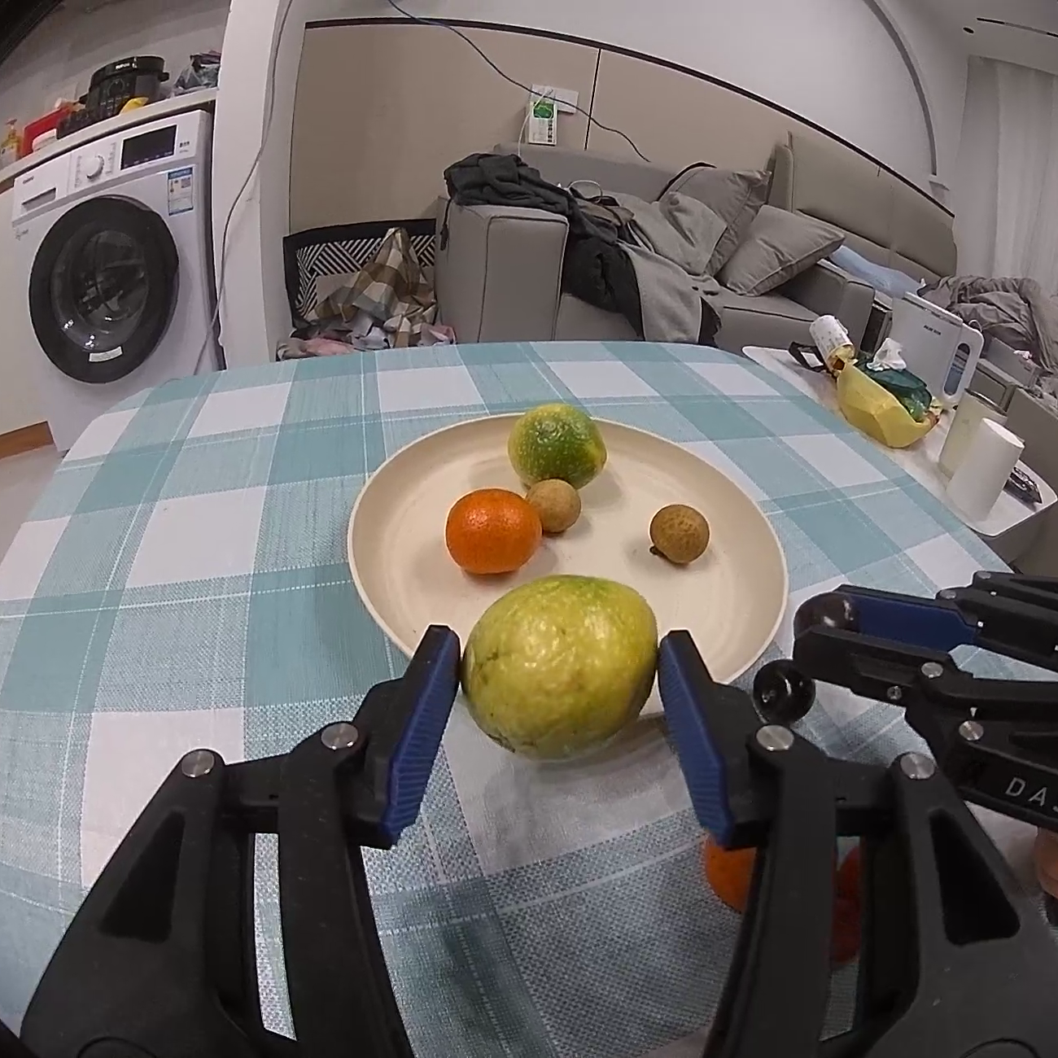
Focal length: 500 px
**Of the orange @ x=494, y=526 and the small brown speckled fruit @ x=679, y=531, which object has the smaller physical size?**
the small brown speckled fruit

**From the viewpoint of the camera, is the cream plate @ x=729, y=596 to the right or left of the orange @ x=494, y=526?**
right

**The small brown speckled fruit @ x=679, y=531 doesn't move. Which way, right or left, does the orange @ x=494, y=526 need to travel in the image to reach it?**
right

